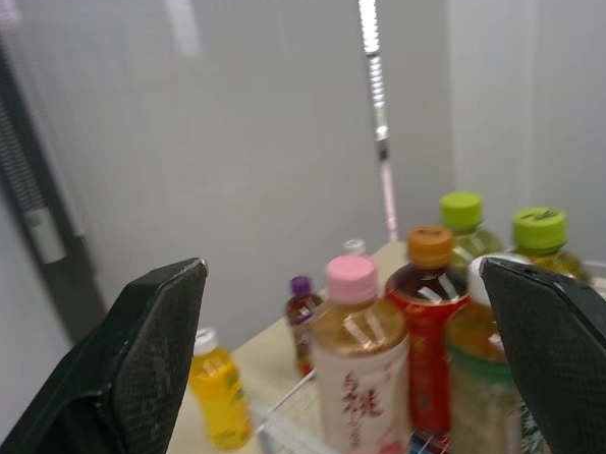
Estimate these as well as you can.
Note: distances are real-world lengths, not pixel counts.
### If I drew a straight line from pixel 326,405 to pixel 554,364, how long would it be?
A string stretched from pixel 326,405 to pixel 554,364 would measure 20.6 cm.

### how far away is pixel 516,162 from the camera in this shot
The camera depth at pixel 516,162 is 87.6 cm.

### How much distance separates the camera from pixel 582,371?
Seen from the camera, pixel 582,371 lies at a depth of 6.5 cm.

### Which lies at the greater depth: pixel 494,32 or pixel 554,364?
Out of pixel 494,32 and pixel 554,364, the one further from the camera is pixel 494,32.

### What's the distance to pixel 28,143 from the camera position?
The estimated depth of pixel 28,143 from the camera is 49.4 cm.

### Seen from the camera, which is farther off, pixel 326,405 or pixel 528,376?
Between pixel 326,405 and pixel 528,376, the one lying at greater depth is pixel 326,405.

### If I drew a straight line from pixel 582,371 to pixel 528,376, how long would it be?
Measured in 3D, the distance from pixel 582,371 to pixel 528,376 is 1.6 cm.

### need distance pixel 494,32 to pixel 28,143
Between pixel 494,32 and pixel 28,143, the distance is 86.1 cm.

